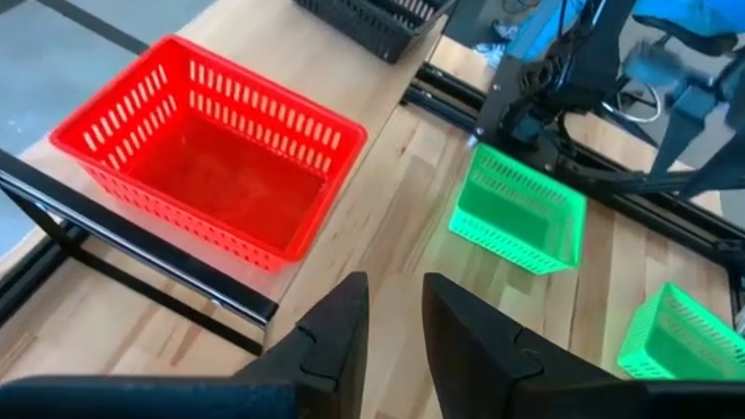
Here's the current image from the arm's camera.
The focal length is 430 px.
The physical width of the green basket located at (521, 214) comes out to 155 mm.
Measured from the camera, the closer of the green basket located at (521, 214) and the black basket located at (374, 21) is the black basket.
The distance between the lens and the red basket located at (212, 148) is 328 mm.
